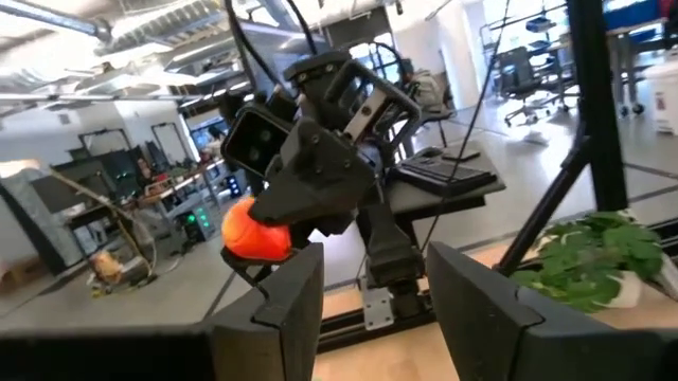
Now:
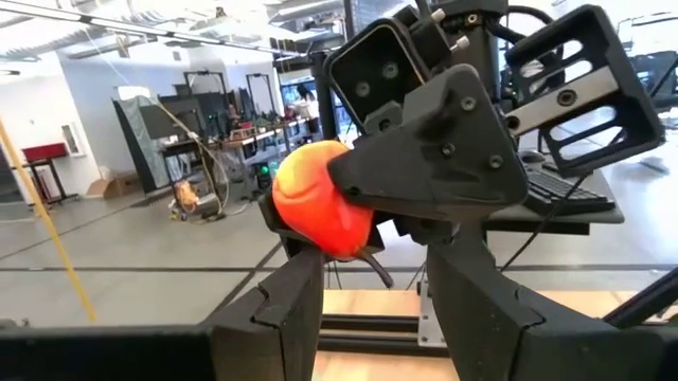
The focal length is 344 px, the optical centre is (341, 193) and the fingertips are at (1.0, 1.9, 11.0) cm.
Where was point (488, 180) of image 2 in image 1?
[351, 176]
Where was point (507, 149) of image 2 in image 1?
[351, 154]
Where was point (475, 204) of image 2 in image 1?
[348, 194]
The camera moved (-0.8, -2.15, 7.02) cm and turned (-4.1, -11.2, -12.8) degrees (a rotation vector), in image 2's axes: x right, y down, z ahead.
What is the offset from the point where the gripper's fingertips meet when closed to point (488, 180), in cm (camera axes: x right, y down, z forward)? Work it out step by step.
Same point in image 1: (351, 176)
Lens distortion: small
Without the rotation = (351, 176) rotated by (4.1, 11.2, 12.8) degrees = (426, 161)
Parallax in x = 426 - 488 = -62 px
Pixels from centre = 426 - 341 = 85 px
Depth = (focal length * move right - pixels from centre * move ahead) / parallax = (344 * (-0.8) - 85 * 7.02) / (-62) = (-275.2 - 596.7) / (-62) = -871.9 / (-62) = 14.1 cm
Right of the camera = (x - centre x) * depth / focal length = (488 - 341) * 14.1 / 344 = 6.0 cm
Down from the camera = (y - centre y) * depth / focal length = (180 - 193) * 14.1 / 344 = -0.5 cm
Offset = (right, down, depth) - fingertips = (6.0, -0.5, 14.1) - (1.0, 1.9, 11.0) = (5.0, -2.4, 3.1) cm
Would closing now pinch that exact spot? no
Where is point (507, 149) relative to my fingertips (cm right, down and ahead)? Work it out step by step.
Same point in image 1: (351, 154)
Lens distortion: small
Without the rotation = (351, 154) rotated by (4.1, 11.2, 12.8) degrees = (431, 139)
Parallax in x = 431 - 507 = -76 px
Pixels from centre = 431 - 341 = 90 px
Depth = (focal length * move right - pixels from centre * move ahead) / parallax = (344 * (-0.8) - 90 * 7.02) / (-76) = (-275.2 - 631.8) / (-76) = -907 / (-76) = 11.9 cm
Right of the camera = (x - centre x) * depth / focal length = (507 - 341) * 11.9 / 344 = 5.7 cm
Down from the camera = (y - centre y) * depth / focal length = (149 - 193) * 11.9 / 344 = -1.5 cm
Offset = (right, down, depth) - fingertips = (5.7, -1.5, 11.9) - (1.0, 1.9, 11.0) = (4.7, -3.4, 0.9) cm
Would closing now pinch that exact spot? no
